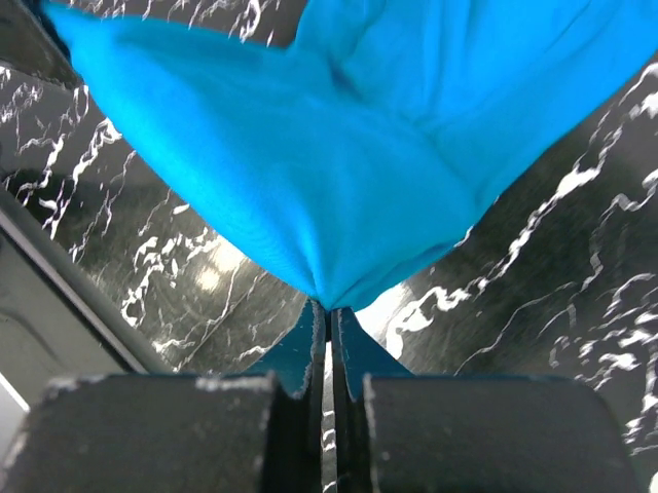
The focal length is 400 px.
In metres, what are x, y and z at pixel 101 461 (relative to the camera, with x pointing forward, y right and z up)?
(0.030, -0.017, -0.016)

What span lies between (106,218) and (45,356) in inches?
6.64

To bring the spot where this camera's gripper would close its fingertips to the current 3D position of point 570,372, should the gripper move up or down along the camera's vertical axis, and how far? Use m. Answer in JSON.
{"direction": "down", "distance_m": 0.073}

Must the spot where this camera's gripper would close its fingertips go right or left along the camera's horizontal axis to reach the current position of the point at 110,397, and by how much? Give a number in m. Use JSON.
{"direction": "left", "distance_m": 0.017}

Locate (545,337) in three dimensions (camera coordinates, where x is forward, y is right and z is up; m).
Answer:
(0.305, 0.162, -0.066)

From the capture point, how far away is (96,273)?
1.316 feet

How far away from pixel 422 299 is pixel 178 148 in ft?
0.74

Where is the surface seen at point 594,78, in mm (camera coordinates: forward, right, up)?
(276, 182, 120)

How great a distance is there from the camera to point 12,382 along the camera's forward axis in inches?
17.10

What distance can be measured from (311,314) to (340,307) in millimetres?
12

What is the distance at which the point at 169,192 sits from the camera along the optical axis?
37.4cm

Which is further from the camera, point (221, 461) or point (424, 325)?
point (424, 325)

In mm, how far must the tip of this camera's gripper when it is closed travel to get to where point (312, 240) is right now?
24

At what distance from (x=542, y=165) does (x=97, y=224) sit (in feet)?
1.32

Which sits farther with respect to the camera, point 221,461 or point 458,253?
point 458,253

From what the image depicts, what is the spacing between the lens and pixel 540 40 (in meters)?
0.28

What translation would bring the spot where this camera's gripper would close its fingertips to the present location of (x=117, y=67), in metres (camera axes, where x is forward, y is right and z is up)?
(0.014, -0.086, 0.095)

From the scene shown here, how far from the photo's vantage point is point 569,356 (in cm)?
30.2

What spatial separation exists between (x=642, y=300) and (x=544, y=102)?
0.522 feet

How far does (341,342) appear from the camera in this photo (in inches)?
3.83

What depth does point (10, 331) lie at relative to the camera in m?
0.43

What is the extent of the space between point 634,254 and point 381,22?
25.3cm

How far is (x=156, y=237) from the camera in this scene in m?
0.38

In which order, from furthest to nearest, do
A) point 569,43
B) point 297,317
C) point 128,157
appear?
point 128,157, point 297,317, point 569,43

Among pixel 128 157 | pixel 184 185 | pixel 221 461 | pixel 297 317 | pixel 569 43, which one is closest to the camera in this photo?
pixel 221 461

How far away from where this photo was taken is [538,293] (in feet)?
1.00

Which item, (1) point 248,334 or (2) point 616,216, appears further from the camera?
(1) point 248,334
